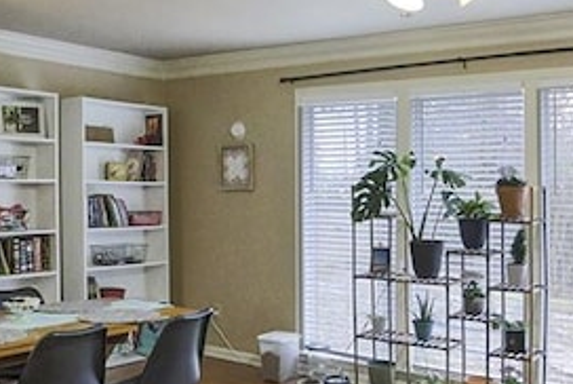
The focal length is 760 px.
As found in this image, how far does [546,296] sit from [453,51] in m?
1.75

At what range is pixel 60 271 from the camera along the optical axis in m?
5.96

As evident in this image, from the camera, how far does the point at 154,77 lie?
6.78m

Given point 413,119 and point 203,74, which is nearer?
point 413,119

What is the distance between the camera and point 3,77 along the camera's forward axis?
576 centimetres

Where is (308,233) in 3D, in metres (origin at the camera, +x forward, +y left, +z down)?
(5.93, -0.18, 0.33)

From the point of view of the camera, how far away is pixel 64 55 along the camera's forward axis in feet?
20.0

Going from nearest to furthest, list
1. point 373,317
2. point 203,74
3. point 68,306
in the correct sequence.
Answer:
1. point 68,306
2. point 373,317
3. point 203,74

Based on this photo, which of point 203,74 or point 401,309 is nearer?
point 401,309

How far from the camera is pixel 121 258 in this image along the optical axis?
630 cm

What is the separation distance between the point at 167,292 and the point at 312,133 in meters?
1.94

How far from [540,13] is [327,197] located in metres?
2.09

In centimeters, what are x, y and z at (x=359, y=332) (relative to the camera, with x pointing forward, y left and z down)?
(554, -54, 104)

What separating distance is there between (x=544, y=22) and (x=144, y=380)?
3.17 meters

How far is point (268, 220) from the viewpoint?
242 inches

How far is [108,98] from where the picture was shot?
6.47 meters

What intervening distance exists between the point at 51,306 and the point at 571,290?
309cm

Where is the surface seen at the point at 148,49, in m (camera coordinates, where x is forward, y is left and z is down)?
(6.22, 1.07, -1.12)

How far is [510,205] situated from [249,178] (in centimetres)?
245

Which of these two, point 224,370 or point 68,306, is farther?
point 224,370

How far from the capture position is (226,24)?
5.18 metres

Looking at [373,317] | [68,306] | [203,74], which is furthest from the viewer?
[203,74]

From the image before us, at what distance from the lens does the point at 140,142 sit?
21.4 ft
